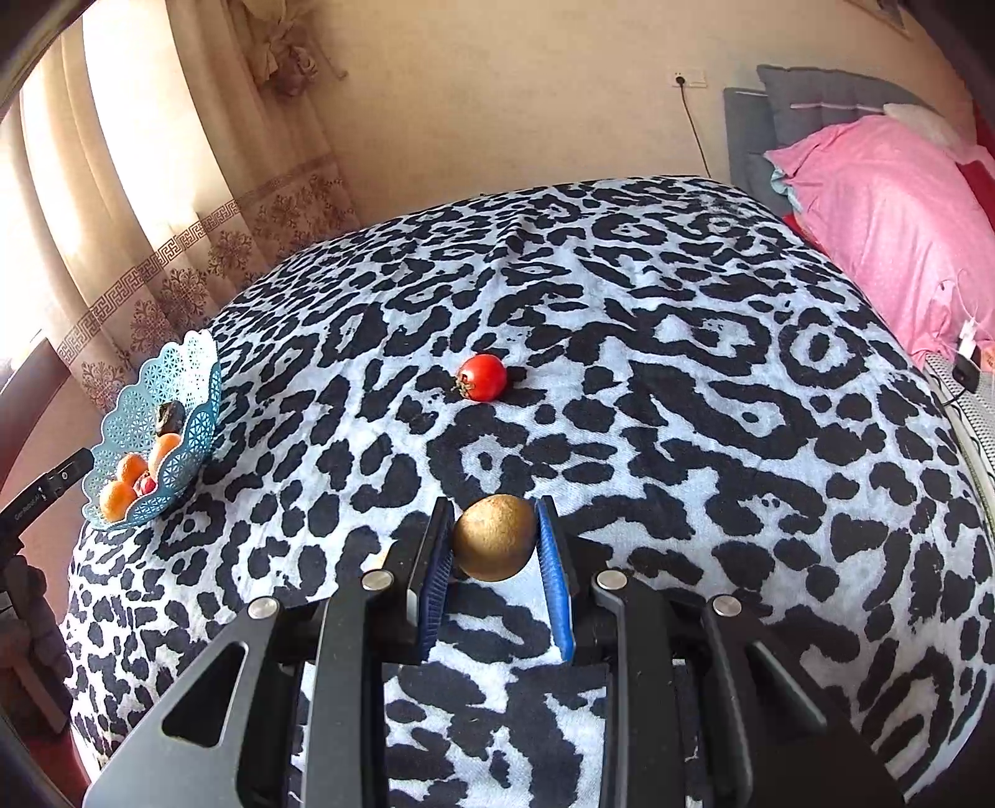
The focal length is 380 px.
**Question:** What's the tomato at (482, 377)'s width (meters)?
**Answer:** About 0.028 meters.

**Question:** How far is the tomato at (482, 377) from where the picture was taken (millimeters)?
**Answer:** About 207 millimeters.

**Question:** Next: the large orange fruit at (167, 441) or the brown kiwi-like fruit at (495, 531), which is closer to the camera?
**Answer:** The brown kiwi-like fruit.

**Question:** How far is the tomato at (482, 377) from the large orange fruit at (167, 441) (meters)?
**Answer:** About 0.238 meters.

